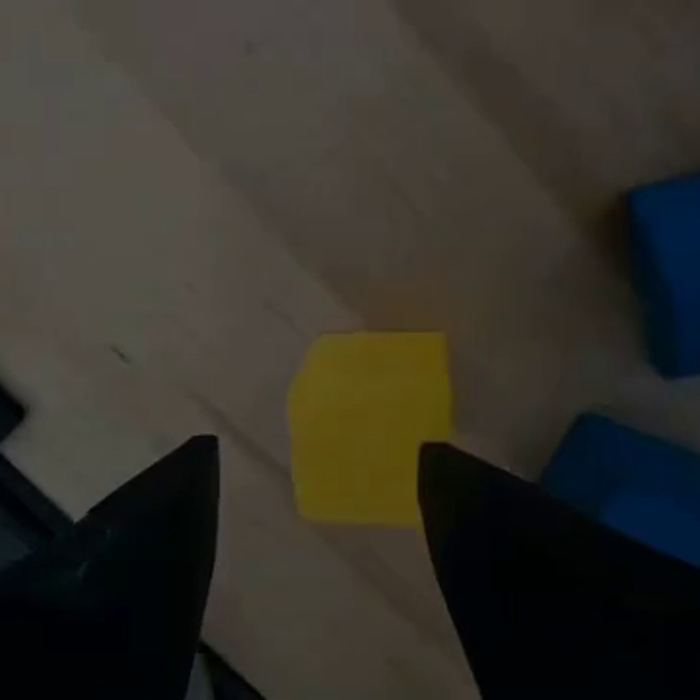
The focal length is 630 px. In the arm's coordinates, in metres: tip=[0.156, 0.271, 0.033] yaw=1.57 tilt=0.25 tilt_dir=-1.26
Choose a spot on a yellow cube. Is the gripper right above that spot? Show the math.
Yellow cube: pixel (368, 422)
Spot straight below the gripper: (341, 419)
Gap right in the image ≈ 0.005 m
Gap up in the image ≈ 0.000 m
Image right, in the arm's axes = (cos(yaw), sin(yaw)) = (cos(1.57), sin(1.57)) = (0.001, 1.000)
Image up, in the arm's axes = (-sin(yaw), cos(yaw)) = (-1.000, 0.001)
Move = gap right × image right + gap up × image up = 0.005 × (0.001, 1.000) + 0.000 × (-1.000, 0.001) = (0.000, 0.005) m
Target = tip + move = (0.156, 0.271) + (0.000, 0.005) = (0.156, 0.276) m
Distance to move = √(0.000² + 0.005²) = 0.005 m
Lined up (within 0.02 m)? 0.005 < 0.02, so yes
